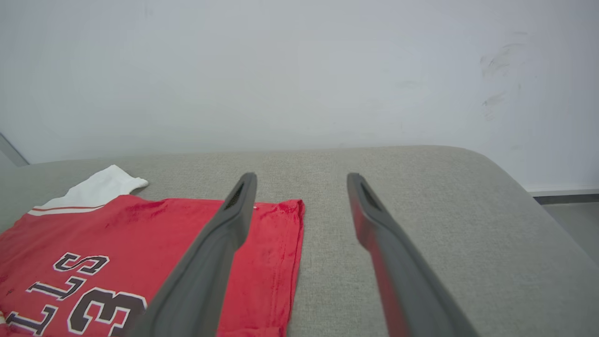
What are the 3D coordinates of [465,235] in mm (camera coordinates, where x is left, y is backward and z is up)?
(-197, -265, -83)

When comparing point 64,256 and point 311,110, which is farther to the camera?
point 311,110

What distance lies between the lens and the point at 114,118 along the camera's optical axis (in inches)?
24.19

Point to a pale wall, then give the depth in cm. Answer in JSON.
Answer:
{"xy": [299, 70], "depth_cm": 51.2}

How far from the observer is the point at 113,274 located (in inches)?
9.70

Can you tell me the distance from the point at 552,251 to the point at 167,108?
757 millimetres

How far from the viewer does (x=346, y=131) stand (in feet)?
1.96

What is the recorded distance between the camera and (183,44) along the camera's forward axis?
492mm

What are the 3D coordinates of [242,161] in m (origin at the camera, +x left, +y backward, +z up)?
(0.105, -0.429, 0.008)

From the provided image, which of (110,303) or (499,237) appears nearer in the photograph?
(110,303)

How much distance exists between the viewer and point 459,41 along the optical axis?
1.503 ft

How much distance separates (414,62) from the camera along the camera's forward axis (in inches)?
19.24

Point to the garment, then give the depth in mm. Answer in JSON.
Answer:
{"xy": [140, 243], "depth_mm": 278}

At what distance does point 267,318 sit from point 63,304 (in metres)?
0.22

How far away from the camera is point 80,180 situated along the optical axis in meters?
0.42

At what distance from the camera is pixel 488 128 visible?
56.9 centimetres

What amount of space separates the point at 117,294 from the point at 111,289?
11 millimetres

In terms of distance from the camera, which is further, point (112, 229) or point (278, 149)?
point (278, 149)

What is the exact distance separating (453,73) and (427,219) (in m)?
0.39
